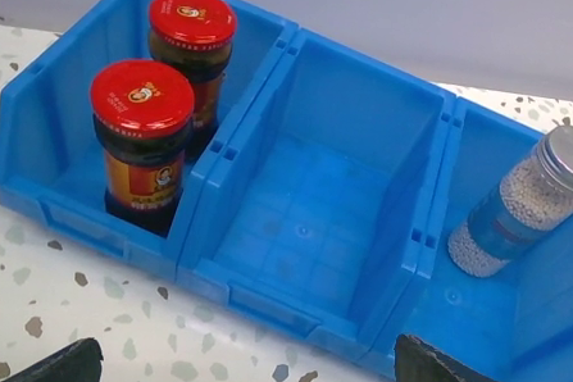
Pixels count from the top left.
Operator: Which direction, left or right, aligns the end effector with the silver-capped jar at (568, 168)?
Options: left | right
Robot: right
Operator: Work out how far left or right the red-capped jar at (141, 98) is from the claw.
Options: left by 0.077 meters | right by 0.077 meters
Robot: left by 0.077 meters
Operator: What forward distance along the gripper's axis separates the fingertips from the blue three-part bin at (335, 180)?
Options: 0.628 meters | 0.224 meters | 0.316 meters | 0.445 meters
Robot: 0.316 meters
Operator: Sideways, where's the blue three-part bin compared to the fingertips?
Options: left by 0.070 meters | right by 0.070 meters
Robot: right by 0.070 meters
Operator: Depth of the silver-capped jar at (568, 168) from the viewer?
Options: 0.358 meters | 1.805 meters | 0.613 meters | 1.052 meters
Robot: 0.358 meters
Operator: fingertips to the red-capped jar at (141, 98), forward component along the tool axis only?
Options: 0.371 meters | 0.121 meters | 0.211 meters
Robot: 0.211 meters
